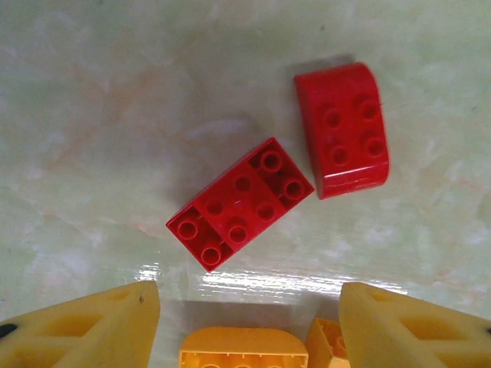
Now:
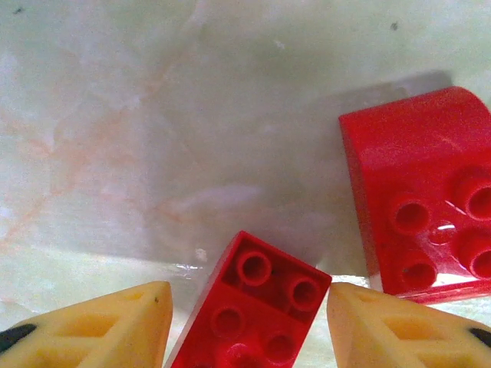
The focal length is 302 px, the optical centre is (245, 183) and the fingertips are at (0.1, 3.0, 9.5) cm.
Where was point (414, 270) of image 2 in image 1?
[338, 155]
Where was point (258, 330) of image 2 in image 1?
[257, 197]
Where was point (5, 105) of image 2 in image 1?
[78, 61]
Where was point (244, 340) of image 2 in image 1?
[248, 199]
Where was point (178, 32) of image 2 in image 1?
[200, 22]
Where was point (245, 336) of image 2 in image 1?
[249, 197]
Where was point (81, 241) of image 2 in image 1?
[118, 161]
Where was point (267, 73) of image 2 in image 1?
[252, 50]
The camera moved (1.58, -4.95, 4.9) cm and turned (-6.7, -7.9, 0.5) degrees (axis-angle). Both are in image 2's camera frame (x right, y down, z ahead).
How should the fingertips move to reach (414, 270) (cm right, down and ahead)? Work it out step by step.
In image 1: (338, 155)
Lens distortion: small
Corrected for the turn = (338, 155) rotated by (6.7, 7.9, -0.5) degrees = (388, 115)
Shift in y = 115 - 270 = -155 px
Pixels from centre = 115 - 183 = -68 px
Depth = (focal length · move down - pixels from centre · move ahead) / shift = (302 · (-4.95) - (-68) · 4.9) / (-155) = (-1494.9 - (-333.2)) / (-155) = -1161.7 / (-155) = 7.5 cm
Right of the camera = (x - centre x) · depth / focal length = (414 - 245) · 7.5 / 302 = 4.2 cm
Down from the camera = (y - centre y) · depth / focal length = (270 - 183) · 7.5 / 302 = 2.2 cm
Offset = (right, down, depth) - fingertips = (4.2, 2.2, 7.5) - (0.1, 3.0, 9.5) = (4.1, -0.8, -2.0) cm
Would the fingertips close on that exact spot? maybe
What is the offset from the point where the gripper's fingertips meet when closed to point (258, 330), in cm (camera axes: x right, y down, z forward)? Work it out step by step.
In image 1: (257, 197)
Lens distortion: small
Corrected for the turn = (257, 197) rotated by (6.7, 7.9, -0.5) degrees = (299, 161)
Shift in y = 161 - 330 = -169 px
Pixels from centre = 161 - 183 = -22 px
Depth = (focal length · move down - pixels from centre · move ahead) / shift = (302 · (-4.95) - (-22) · 4.9) / (-169) = (-1494.9 - (-107.8)) / (-169) = -1387.1 / (-169) = 8.2 cm
Right of the camera = (x - centre x) · depth / focal length = (258 - 245) · 8.2 / 302 = 0.4 cm
Down from the camera = (y - centre y) · depth / focal length = (330 - 183) · 8.2 / 302 = 4.0 cm
Offset = (right, down, depth) - fingertips = (0.4, 4.0, 8.2) - (0.1, 3.0, 9.5) = (0.3, 1.0, -1.3) cm
Would the fingertips close on that exact spot? yes
